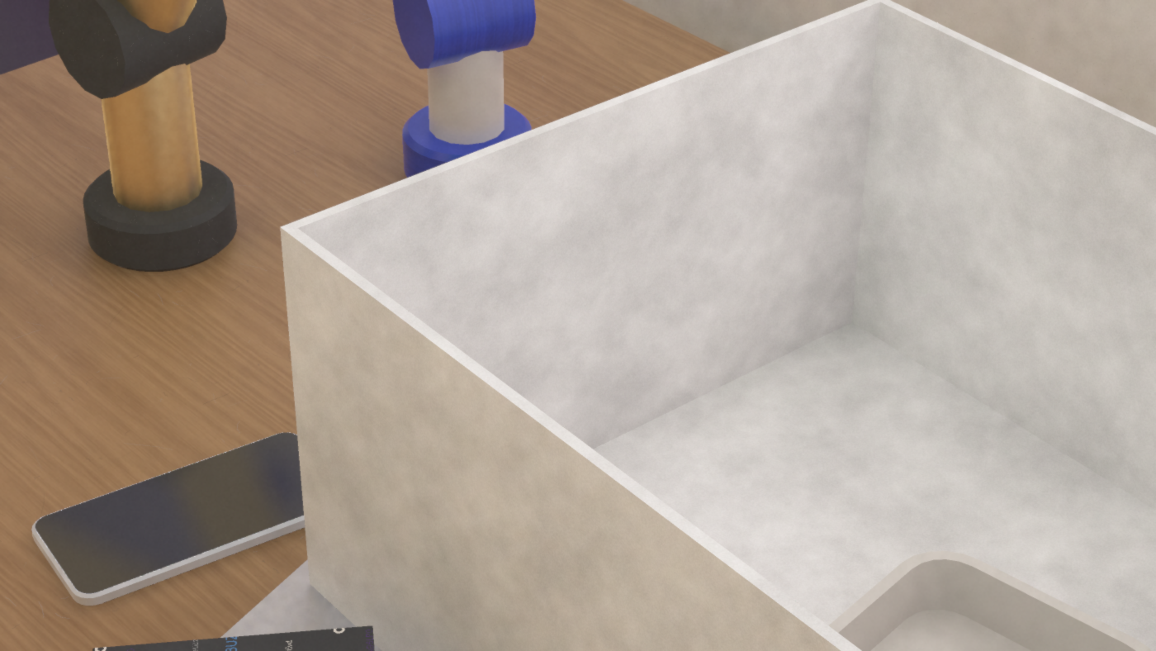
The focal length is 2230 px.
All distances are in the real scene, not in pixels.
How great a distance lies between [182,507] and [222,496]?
22 mm

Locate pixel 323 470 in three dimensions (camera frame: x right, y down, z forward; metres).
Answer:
(-0.127, 0.072, 1.111)

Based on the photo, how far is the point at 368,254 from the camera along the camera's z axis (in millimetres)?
1088

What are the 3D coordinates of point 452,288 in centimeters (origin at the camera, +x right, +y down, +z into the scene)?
(-6.4, -1.9, 113.6)

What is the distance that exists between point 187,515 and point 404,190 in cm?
24.6

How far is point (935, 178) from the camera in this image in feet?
4.165

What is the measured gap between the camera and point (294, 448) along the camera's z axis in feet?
4.136

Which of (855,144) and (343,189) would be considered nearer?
(855,144)

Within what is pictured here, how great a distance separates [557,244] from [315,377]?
163 mm

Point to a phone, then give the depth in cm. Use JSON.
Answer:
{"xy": [175, 520], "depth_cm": 120.7}

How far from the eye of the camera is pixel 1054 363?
124.6 centimetres

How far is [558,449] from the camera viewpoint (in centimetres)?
92.0

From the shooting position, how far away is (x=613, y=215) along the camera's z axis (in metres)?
1.190

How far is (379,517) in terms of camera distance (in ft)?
3.540

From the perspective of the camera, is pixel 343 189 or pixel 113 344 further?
pixel 343 189

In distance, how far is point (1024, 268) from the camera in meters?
1.239

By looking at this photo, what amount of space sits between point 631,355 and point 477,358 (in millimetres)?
115

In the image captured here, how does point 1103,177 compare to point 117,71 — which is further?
point 117,71
